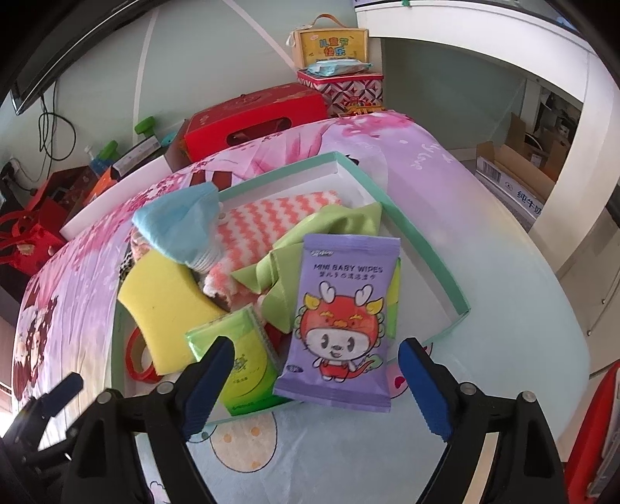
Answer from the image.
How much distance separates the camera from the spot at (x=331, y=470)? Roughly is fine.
About 0.12 metres.
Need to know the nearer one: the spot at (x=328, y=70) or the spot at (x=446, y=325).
The spot at (x=446, y=325).
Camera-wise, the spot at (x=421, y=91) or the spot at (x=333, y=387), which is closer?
The spot at (x=333, y=387).
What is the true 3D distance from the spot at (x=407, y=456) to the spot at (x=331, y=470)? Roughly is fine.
About 0.05 metres.
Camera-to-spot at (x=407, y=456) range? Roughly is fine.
About 0.12 metres.
